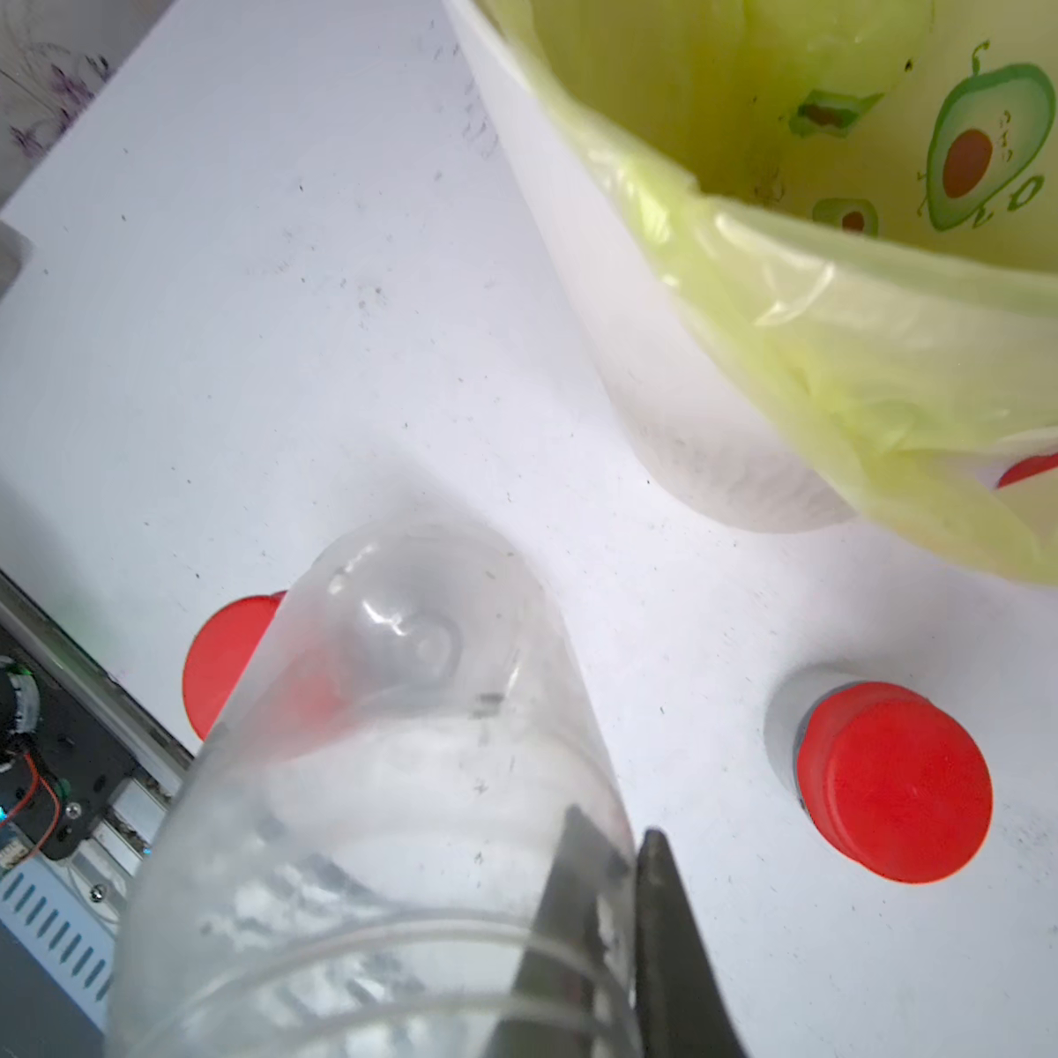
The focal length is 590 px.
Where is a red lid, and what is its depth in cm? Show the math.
Position in the image: (893, 777)
Opposite edges: (844, 852), (944, 713)
Size in pixels = √((944 - 844)² + (852 - 713)²) = 171 px
True size ≈ 6.4 cm
Depth = focal length · true size / size in pixels = 590 · 6.4 / 171 = 22.1 cm
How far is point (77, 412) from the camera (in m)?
0.428
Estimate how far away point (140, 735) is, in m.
0.388
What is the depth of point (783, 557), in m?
0.378
